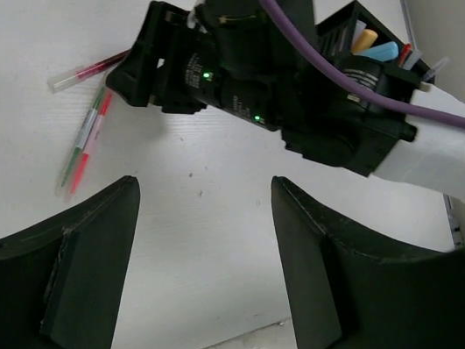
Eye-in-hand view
<question>Relative to the blue pen at pixel [385, 52], does the gripper go away from or toward it when sliding slightly right in the camera's view?</question>
<answer>toward</answer>
<question>After a horizontal flip of this frame, like a selfie preview, where would the pink pen at pixel [64, 81] appear: right or left?</question>
<answer>right</answer>
<question>If a tool sweeps the pink pen at pixel [64, 81] leftward in the camera image, does the pink pen at pixel [64, 81] get closer to the blue pen at pixel [385, 52]?</question>
<answer>no</answer>
<question>If this photo were rotated a quarter turn anticlockwise, which part would the organizer at pixel [334, 31] end up in, bottom or top?</question>
<answer>top</answer>
